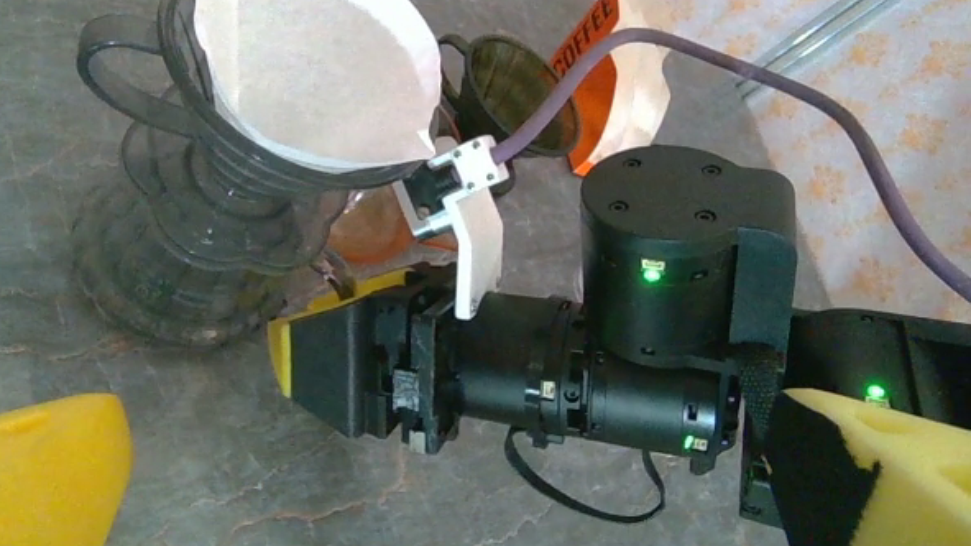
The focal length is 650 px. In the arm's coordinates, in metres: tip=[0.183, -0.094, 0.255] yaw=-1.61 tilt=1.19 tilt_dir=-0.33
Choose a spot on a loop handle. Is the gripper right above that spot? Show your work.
Loop handle: pixel (128, 102)
Spot straight below the gripper: below the image
Error right in the image ≈ -0.055 m
Error up in the image ≈ 0.128 m
Image right, in the arm's axes = (cos(yaw), sin(yaw)) = (cos(-1.61), sin(-1.61)) = (-0.039, -0.999)
Image up, in the arm's axes = (-sin(yaw), cos(yaw)) = (0.999, -0.039)
Move = error right × image right + error up × image up = -0.055 × (-0.039, -0.999) + 0.128 × (0.999, -0.039) = (0.130, 0.050) m
New position = tip + move = (0.183, -0.094) + (0.130, 0.050) = (0.313, -0.044) m
Distance to move = √(0.130² + 0.050²) = 0.139 m
Lined up (within 0.02 m)? 0.139 ≥ 0.02, so no
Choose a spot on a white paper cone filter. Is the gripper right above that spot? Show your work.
White paper cone filter: pixel (314, 55)
Spot straight below the gripper: below the image
Error right in the image ≈ -0.008 m
Error up in the image ≈ 0.137 m
Image right, in the arm's axes = (cos(yaw), sin(yaw)) = (cos(-1.61), sin(-1.61)) = (-0.039, -0.999)
Image up, in the arm's axes = (-sin(yaw), cos(yaw)) = (0.999, -0.039)
Move = error right × image right + error up × image up = -0.008 × (-0.039, -0.999) + 0.137 × (0.999, -0.039) = (0.137, 0.003) m
New position = tip + move = (0.183, -0.094) + (0.137, 0.003) = (0.320, -0.091) m
Distance to move = √(0.137² + 0.003²) = 0.137 m
Lined up (within 0.02 m)? 0.137 ≥ 0.02, so no
